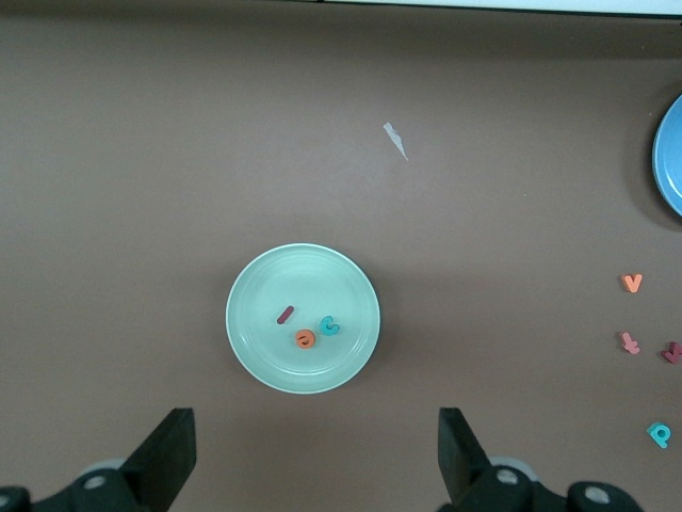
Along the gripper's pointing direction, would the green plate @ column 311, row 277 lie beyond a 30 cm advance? yes
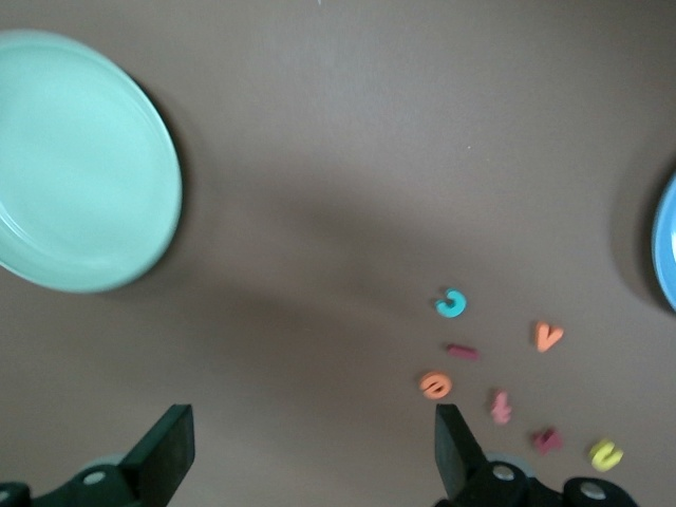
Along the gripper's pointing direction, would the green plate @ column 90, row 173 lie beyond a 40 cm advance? no
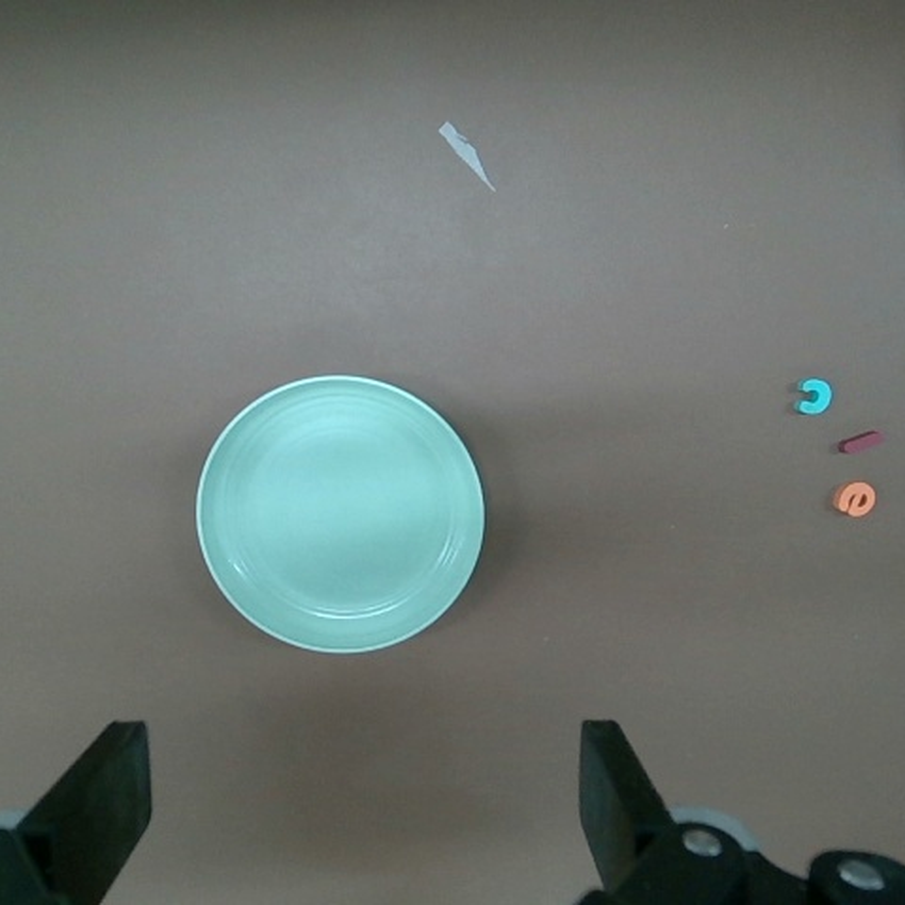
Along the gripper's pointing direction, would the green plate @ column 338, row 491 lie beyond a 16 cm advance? yes
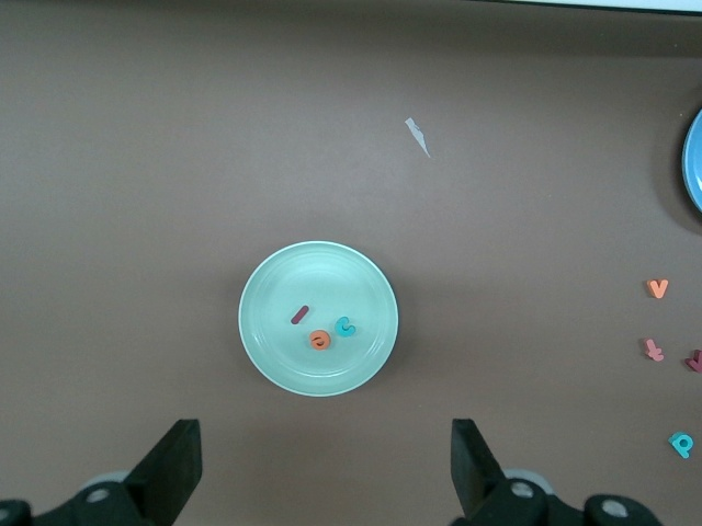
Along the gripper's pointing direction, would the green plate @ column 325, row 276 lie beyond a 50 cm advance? no
